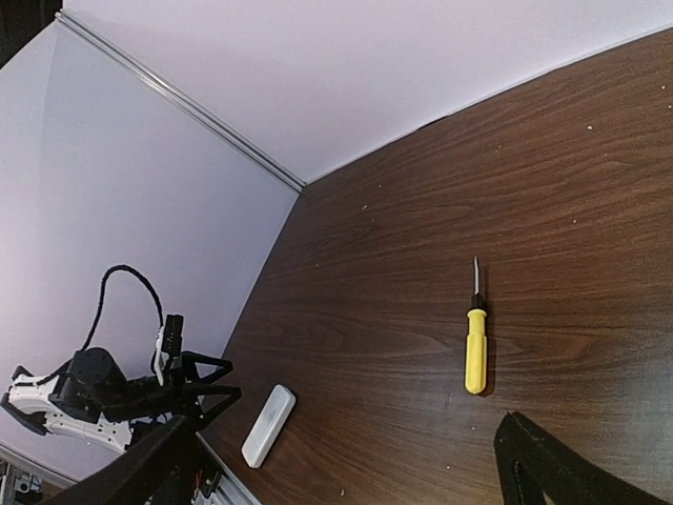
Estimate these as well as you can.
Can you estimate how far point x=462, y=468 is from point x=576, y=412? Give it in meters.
0.110

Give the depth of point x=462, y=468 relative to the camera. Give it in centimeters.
25.9

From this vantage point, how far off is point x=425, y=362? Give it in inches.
14.2

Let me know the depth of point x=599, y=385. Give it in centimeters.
21.1

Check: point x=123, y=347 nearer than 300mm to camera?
no

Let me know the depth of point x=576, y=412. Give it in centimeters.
21.3

